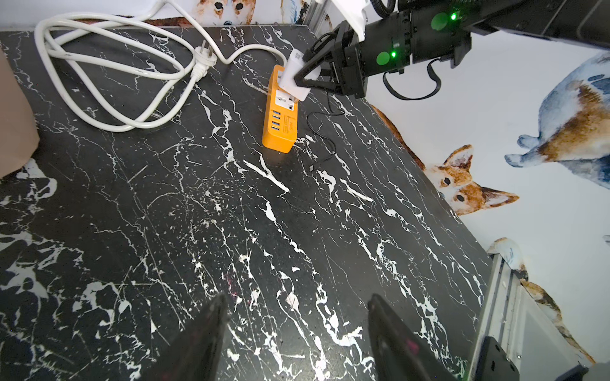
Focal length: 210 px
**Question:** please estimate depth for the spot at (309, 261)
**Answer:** 29.4 cm.

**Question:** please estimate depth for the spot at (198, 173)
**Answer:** 28.0 cm.

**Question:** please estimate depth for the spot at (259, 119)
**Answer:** 36.2 cm.

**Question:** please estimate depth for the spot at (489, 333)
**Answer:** 37.8 cm.

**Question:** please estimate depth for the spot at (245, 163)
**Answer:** 31.6 cm.

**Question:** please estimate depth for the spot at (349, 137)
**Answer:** 44.3 cm.

